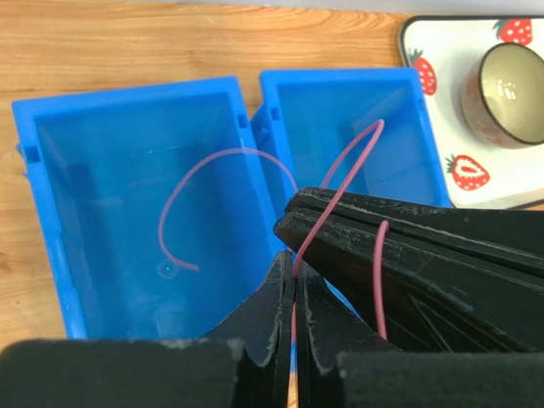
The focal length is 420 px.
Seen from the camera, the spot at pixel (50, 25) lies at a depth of 40.6 cm.
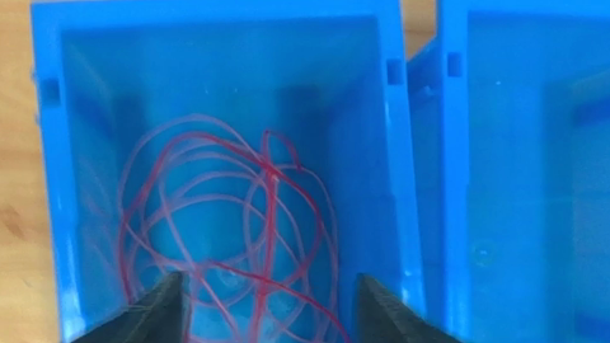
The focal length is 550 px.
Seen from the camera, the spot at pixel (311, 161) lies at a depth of 34.0 cm.
